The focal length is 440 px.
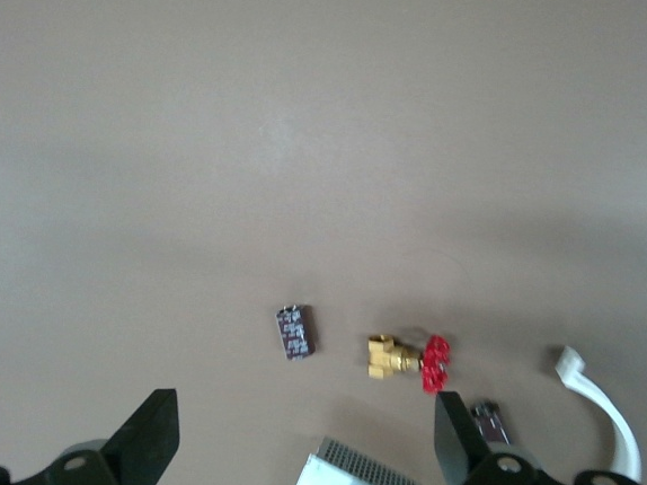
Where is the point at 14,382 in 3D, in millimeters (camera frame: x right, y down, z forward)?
(-380, 172, 538)

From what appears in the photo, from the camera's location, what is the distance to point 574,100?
1.162 ft

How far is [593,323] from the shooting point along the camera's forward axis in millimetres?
371

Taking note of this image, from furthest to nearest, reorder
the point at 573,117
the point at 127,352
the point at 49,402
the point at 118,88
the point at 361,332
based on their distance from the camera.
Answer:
the point at 49,402
the point at 127,352
the point at 118,88
the point at 361,332
the point at 573,117

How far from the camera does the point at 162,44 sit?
437mm

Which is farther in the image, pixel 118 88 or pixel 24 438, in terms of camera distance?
pixel 24 438

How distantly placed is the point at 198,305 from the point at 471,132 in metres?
0.319

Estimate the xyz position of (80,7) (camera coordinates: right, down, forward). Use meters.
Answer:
(-0.249, -0.241, 0.454)

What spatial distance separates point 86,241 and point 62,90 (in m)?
0.163

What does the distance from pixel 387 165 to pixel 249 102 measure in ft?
0.479

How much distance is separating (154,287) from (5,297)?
206 millimetres

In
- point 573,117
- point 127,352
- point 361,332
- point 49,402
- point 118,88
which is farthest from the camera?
point 49,402

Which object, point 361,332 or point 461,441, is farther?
point 361,332

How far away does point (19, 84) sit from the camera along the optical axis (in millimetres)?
483

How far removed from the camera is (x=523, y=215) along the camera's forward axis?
37.4 cm

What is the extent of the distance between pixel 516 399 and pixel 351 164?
26.6 centimetres

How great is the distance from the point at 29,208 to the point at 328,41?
15.03 inches

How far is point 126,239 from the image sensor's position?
475 mm

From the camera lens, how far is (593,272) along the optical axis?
14.41 inches

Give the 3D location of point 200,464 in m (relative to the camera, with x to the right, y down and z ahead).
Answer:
(-0.139, 0.249, 0.488)

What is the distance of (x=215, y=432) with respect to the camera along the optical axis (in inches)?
18.82

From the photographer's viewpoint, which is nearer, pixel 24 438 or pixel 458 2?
pixel 458 2

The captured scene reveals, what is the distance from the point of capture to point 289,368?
44.7 centimetres
